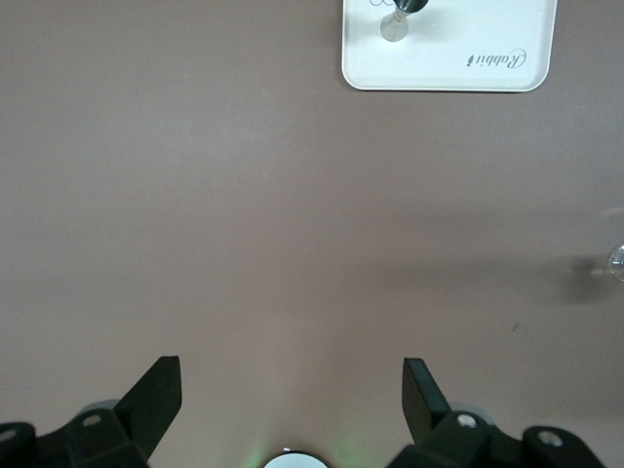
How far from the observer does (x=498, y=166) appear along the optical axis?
1.960 ft

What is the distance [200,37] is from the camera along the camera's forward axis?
0.574 meters

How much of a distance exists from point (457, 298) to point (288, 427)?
1.266 feet

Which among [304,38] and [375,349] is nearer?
[304,38]

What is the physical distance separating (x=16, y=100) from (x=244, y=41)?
0.380 meters

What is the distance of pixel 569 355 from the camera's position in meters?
0.653

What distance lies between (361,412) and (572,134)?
1.919 feet

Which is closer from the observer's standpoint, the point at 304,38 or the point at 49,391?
the point at 304,38

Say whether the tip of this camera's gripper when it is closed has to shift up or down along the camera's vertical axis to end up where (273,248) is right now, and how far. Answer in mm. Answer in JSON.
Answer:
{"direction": "up", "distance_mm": 46}

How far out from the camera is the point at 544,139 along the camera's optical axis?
1.928 feet

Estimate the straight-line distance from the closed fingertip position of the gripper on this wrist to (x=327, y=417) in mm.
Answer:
589

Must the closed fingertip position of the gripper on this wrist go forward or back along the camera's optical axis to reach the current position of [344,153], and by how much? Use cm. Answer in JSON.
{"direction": "forward", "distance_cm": 43.7}

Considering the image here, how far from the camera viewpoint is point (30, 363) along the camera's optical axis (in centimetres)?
68.5

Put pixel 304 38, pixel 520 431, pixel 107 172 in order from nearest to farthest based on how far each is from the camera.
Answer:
1. pixel 304 38
2. pixel 107 172
3. pixel 520 431

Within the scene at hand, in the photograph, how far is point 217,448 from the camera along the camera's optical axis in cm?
70.6

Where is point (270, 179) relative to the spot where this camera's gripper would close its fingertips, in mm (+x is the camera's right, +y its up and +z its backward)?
(-62, 156, -448)

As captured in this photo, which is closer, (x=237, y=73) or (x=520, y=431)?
(x=237, y=73)

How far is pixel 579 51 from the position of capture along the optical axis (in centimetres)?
56.2

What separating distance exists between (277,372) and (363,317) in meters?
0.185

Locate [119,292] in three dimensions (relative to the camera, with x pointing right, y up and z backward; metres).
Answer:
(-0.341, -0.094, -0.655)

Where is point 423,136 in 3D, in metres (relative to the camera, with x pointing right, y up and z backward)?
(0.171, 0.159, -0.592)

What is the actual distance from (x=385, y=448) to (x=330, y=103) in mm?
620

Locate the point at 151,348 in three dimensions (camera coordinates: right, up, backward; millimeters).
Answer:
(-292, -198, -673)

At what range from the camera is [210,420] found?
0.696 metres

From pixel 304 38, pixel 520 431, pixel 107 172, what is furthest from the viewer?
pixel 520 431

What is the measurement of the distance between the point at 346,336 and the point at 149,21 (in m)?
0.595

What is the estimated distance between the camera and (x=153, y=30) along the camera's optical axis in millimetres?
575
